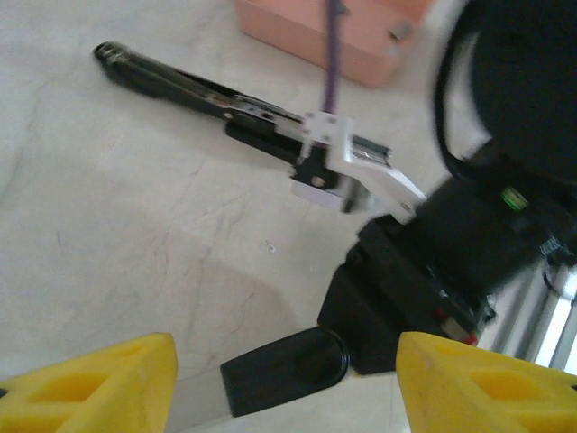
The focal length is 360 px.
Q1. How far from the camera would you say the pink staple box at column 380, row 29 is? A rough figure will do.
A1. 373 millimeters.

Q2. From the end effector's own viewpoint, up or down to point at the pink staple box?
A2. Up.

Q3. Is the pink staple box located at the right of the gripper, in this picture?
A3. Yes.

